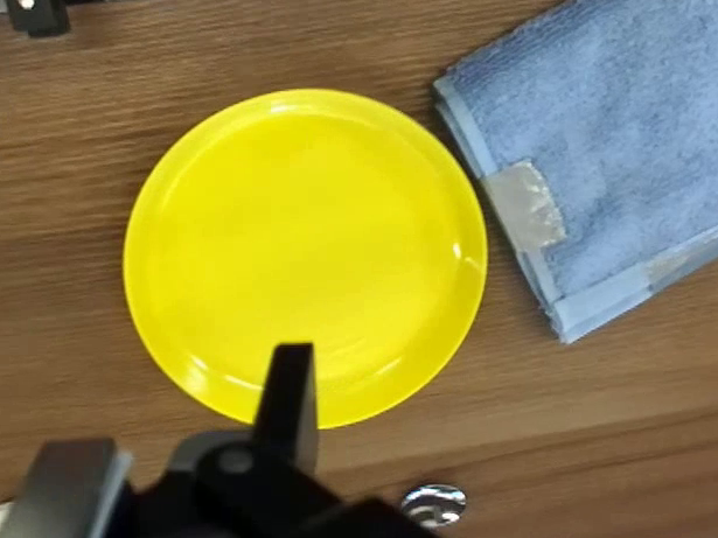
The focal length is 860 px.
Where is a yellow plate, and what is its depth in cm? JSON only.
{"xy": [302, 249], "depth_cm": 44.5}
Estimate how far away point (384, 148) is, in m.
0.430
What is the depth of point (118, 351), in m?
0.450
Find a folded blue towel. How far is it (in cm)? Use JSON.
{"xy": [648, 118], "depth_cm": 43.1}
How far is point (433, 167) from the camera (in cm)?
43.3
